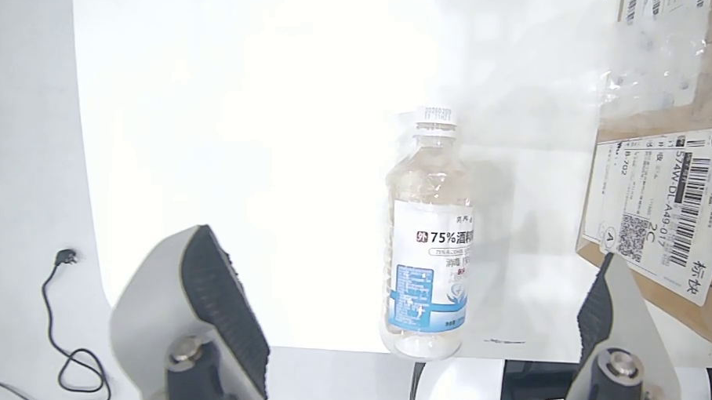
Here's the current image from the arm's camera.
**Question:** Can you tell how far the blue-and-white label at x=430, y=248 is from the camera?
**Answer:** Its depth is about 251 millimeters.

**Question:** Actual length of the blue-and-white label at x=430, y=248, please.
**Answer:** That's around 89 millimeters.

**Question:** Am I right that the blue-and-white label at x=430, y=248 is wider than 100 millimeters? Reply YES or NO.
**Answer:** NO

